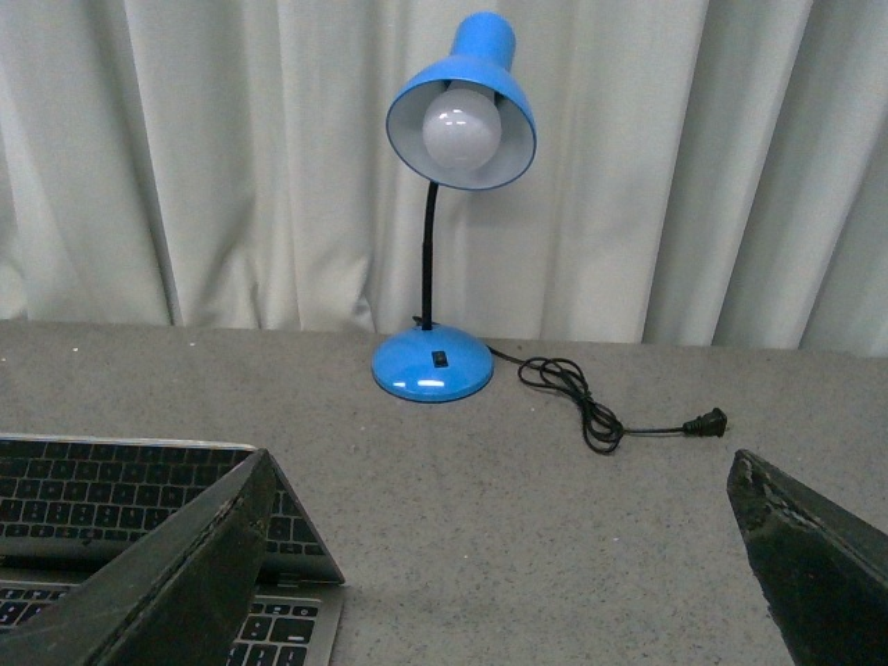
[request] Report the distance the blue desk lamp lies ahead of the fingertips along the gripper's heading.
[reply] 35.2 centimetres
